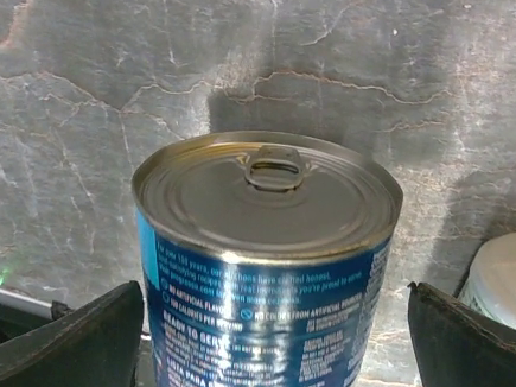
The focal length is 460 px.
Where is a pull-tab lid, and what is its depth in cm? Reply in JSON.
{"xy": [258, 195], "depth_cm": 14.5}
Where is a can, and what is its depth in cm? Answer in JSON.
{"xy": [265, 228], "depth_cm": 12.6}
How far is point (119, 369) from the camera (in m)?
0.13
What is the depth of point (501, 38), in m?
0.15
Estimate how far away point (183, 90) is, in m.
0.18
